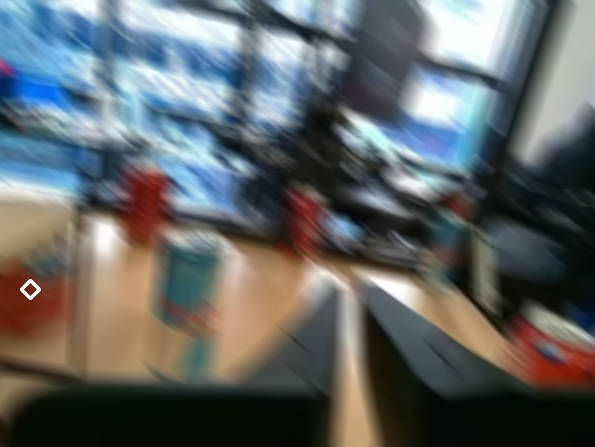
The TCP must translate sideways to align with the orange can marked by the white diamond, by 10.1 in to the left.
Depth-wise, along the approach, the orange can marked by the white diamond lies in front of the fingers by 8.4 in.
